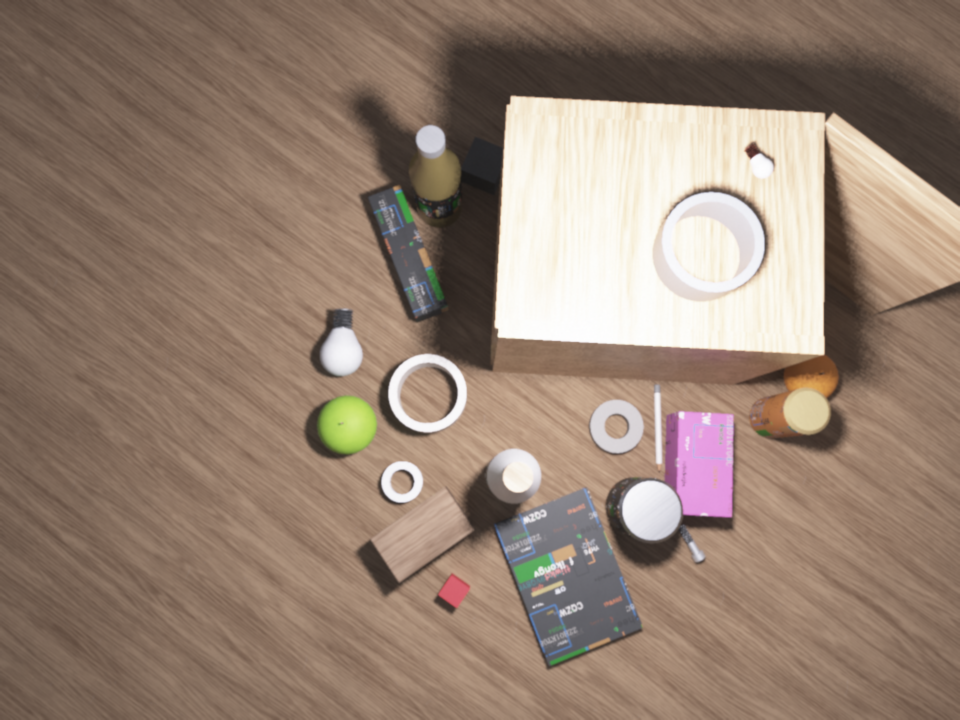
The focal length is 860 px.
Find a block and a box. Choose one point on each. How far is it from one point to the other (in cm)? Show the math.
Block: at (483, 166), depth ≈ 109.4 cm
Box: at (408, 253), depth ≈ 108.8 cm
Gap in the image plane ≈ 14.6 cm
Depth gap = 109.4 - 108.8 = 0.6 cm
Distance = sqrt(gap in the image plane^2 + depth gap^2) = sqrt(14.6^2 + 0.6^2) = 14.6 cm
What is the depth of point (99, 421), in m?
1.099
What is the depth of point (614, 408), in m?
1.085
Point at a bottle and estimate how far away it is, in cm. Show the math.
Pixel: (435, 179)
Edge pixels: (410, 178), (460, 175)
Span in pixels = sqrt((460 - 410)^2 + (178 - 175)^2) = 50 px
Actual span ≈ 5.7 cm
Distance = focal length * actual span / span in pixels = 860 * 5.7 / 50 = 98.0 cm
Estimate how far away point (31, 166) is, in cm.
114.1
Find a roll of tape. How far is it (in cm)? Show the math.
Pixel: (389, 488)
Edge pixels: (382, 482), (422, 482)
Span in pixels = 422 - 382 = 40 px
Actual span ≈ 5.0 cm
Distance = focal length * actual span / span in pixels = 860 * 5.0 / 40 = 107.5 cm
